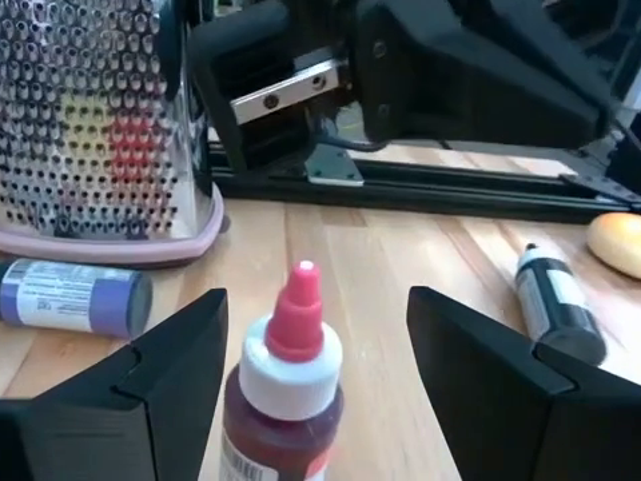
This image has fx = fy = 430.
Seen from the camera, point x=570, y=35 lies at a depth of 8 inches.
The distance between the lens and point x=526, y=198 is 18 inches.
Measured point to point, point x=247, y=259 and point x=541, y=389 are 10 inches apart.
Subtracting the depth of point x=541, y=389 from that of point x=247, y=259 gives 10 inches.
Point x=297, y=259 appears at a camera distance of 13 inches.
